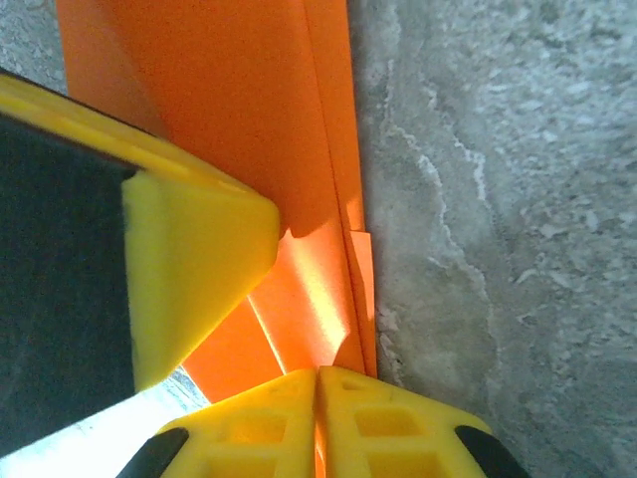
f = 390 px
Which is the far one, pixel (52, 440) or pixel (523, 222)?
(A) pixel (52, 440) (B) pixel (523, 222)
A
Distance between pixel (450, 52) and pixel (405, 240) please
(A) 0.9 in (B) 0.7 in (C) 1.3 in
C
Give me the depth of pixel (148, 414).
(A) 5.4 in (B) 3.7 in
A
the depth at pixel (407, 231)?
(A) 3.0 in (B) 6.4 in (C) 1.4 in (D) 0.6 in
A
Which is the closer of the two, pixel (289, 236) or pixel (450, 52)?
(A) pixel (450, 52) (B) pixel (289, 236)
A
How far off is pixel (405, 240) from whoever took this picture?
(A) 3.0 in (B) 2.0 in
A
